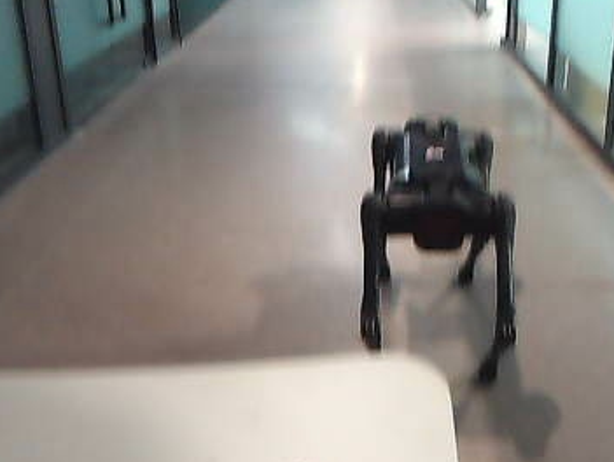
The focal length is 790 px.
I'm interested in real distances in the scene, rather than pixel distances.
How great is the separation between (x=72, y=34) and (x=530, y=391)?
7.797 ft

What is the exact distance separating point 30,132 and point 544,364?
2031 mm

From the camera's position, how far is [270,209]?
254.3cm

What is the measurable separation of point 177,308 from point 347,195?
81.3 centimetres

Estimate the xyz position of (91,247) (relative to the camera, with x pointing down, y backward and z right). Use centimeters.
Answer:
(4.4, -234.8, -60.7)

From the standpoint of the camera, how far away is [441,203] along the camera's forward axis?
1.498 m

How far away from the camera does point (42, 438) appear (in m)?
0.569

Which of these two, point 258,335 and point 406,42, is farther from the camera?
point 406,42

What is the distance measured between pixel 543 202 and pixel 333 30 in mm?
2779

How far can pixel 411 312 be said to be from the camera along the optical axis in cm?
193.9

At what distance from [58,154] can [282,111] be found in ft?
3.117

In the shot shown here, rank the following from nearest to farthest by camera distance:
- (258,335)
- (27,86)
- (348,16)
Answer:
(258,335)
(27,86)
(348,16)

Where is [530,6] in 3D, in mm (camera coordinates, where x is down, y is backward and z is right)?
(-1116, -3808, 1109)

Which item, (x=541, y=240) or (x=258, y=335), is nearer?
(x=258, y=335)

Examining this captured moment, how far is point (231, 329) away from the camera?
1918 millimetres

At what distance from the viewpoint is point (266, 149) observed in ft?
10.039

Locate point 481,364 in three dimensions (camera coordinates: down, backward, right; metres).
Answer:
(0.285, -1.687, 0.372)

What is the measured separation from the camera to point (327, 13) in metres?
5.386

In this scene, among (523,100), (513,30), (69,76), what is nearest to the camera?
(69,76)

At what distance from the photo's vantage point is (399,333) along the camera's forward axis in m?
1.861

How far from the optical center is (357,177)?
276.4 centimetres

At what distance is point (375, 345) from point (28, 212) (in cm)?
146.5

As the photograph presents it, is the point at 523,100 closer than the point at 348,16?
Yes
